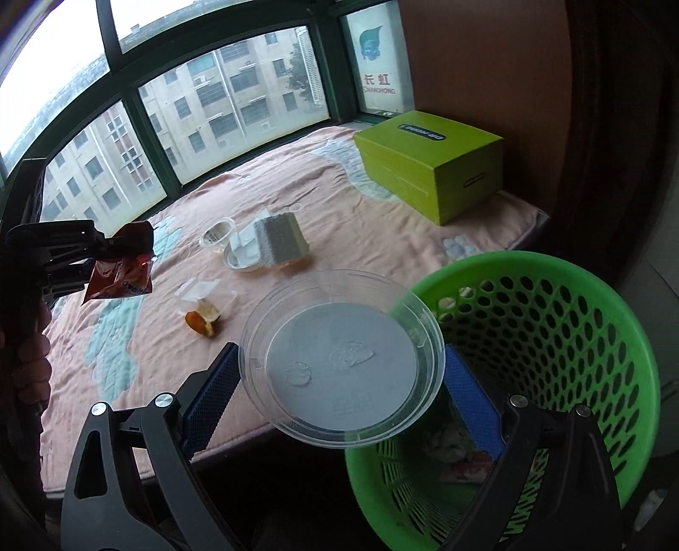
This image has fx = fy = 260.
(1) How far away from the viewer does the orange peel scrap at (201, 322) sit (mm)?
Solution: 271 mm
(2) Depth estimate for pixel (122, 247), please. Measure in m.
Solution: 0.156 m
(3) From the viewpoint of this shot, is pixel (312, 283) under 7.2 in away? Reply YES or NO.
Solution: YES
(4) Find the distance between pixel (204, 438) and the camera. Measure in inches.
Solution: 2.7 in
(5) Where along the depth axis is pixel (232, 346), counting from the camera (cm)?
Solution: 10.6 cm
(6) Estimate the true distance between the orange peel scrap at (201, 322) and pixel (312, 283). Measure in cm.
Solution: 21.3 cm
